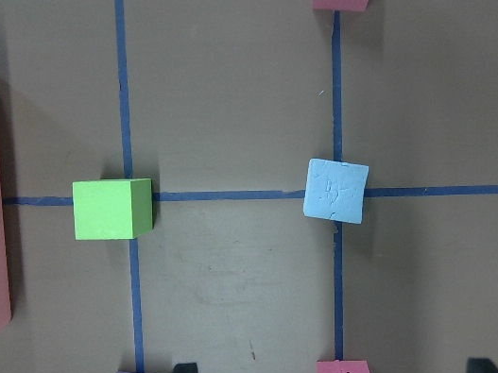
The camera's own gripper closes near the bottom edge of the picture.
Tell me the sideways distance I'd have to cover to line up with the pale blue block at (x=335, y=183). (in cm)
Right 2.6 cm
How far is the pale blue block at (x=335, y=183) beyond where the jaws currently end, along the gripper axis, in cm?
29.2 cm
